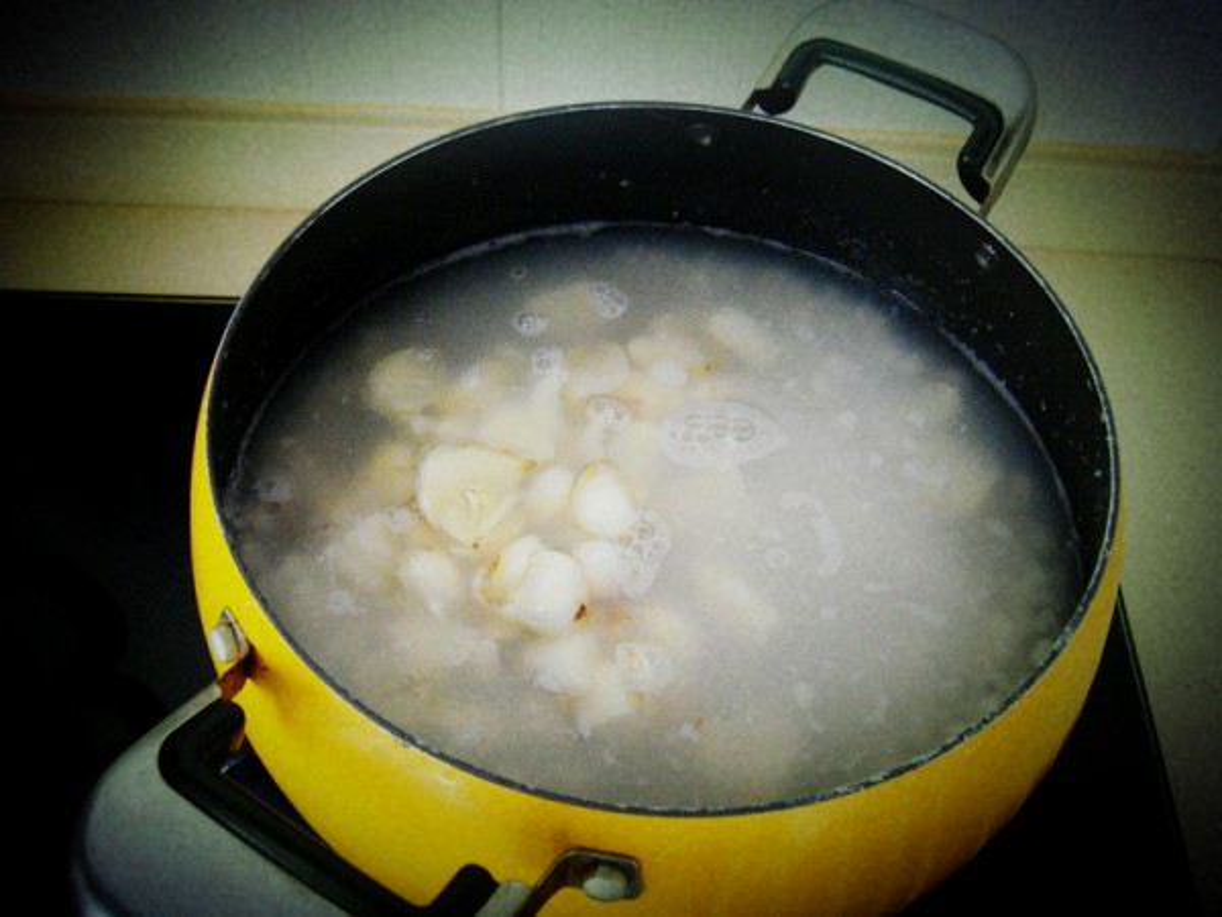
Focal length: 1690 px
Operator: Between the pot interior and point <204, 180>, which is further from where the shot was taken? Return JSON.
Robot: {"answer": "point <204, 180>"}
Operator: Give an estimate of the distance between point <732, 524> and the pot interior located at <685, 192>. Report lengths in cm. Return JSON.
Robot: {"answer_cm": 10.7}
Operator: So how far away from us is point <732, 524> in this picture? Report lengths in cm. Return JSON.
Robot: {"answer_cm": 43.9}
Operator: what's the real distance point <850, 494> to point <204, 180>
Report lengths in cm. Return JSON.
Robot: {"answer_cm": 26.3}
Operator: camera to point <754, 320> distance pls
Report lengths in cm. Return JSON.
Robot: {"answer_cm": 48.4}
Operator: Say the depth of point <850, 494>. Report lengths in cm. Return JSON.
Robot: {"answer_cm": 44.7}
